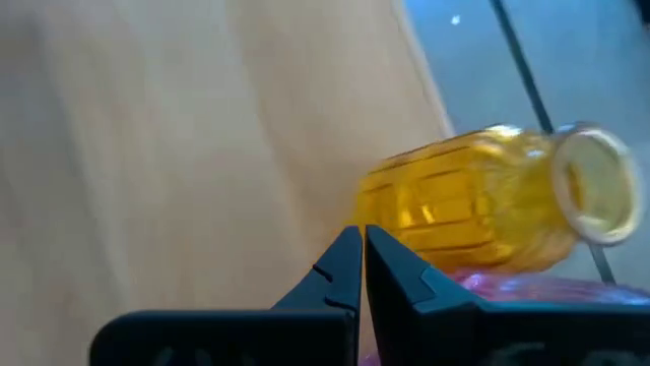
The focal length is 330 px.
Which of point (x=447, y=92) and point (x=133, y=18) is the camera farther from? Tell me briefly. Farther: point (x=447, y=92)
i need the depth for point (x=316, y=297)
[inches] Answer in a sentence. It's about 2.4 inches away.
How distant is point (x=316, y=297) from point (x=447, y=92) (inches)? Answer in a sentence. The distance is about 57.4 inches.
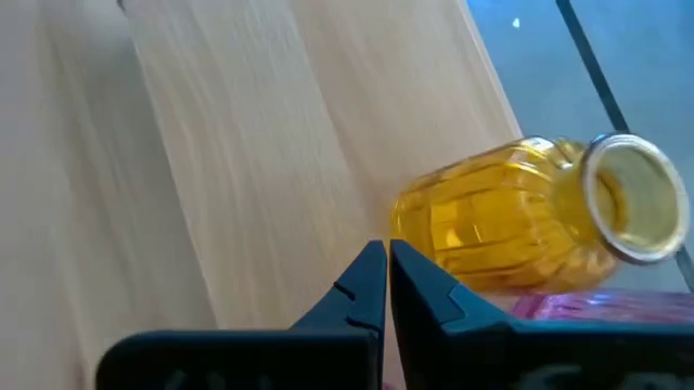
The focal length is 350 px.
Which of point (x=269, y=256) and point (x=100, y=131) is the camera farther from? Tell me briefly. Farther: point (x=100, y=131)
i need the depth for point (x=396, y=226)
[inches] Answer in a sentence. It's about 7.3 inches away.
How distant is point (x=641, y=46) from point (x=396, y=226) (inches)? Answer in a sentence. The distance is about 79.9 inches.
